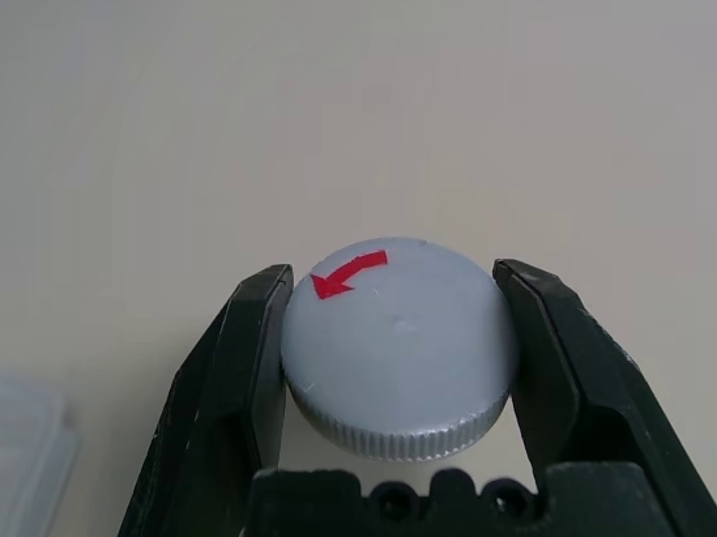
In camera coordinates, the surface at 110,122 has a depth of 28 cm.
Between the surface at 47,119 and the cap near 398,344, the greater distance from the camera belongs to the surface at 47,119.
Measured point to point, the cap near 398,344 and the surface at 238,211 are 15 cm apart.
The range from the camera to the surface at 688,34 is 27 cm.
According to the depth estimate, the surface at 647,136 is 22 cm from the camera.
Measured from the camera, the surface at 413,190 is 22 cm away.
